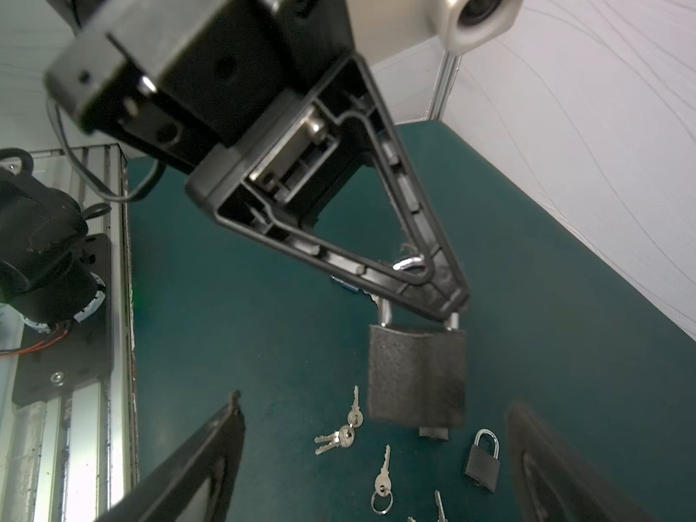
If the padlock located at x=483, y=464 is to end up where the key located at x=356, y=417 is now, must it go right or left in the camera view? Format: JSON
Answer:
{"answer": "left"}
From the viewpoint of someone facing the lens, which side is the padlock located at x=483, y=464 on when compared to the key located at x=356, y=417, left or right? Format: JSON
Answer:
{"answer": "left"}
